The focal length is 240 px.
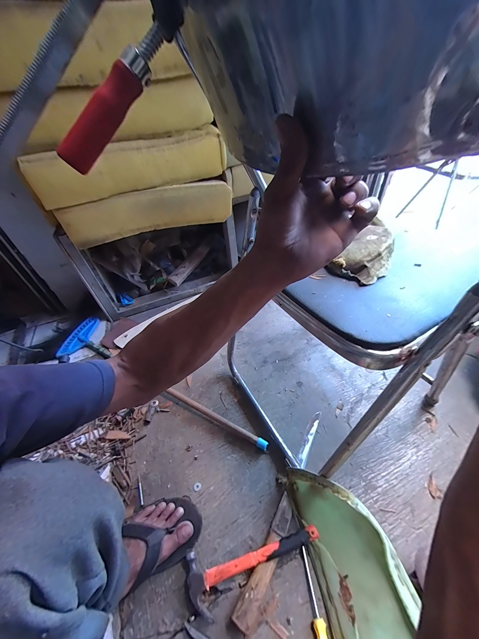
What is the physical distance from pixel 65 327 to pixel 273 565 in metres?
1.005

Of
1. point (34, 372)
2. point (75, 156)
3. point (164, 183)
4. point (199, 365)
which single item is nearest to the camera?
point (75, 156)

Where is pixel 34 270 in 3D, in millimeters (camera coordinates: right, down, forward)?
(-771, -184, 889)

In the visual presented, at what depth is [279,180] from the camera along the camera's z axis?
0.208 metres

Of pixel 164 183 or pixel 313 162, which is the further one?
pixel 164 183

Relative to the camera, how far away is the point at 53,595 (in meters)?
0.187

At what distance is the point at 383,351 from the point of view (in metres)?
0.302

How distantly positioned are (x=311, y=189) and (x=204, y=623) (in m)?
0.711

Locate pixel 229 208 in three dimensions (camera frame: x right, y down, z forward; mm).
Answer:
(-37, -395, 839)

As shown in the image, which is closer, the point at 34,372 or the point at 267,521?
the point at 34,372

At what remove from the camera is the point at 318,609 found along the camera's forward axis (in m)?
0.420

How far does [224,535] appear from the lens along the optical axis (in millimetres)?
502

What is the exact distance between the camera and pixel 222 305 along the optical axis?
0.270 metres

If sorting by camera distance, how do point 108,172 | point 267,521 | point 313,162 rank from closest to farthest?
point 313,162 → point 267,521 → point 108,172

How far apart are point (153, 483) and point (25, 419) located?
494 millimetres

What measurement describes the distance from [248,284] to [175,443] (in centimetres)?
57.1

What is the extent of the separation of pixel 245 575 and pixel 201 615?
0.095 m

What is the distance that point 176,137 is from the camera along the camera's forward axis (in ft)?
2.220

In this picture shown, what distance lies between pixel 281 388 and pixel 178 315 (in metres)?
0.527

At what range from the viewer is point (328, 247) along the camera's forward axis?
0.237 metres

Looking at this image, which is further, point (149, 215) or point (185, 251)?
point (185, 251)

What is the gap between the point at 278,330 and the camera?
900mm

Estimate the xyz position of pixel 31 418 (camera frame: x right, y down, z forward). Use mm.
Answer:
(-183, 87, 208)
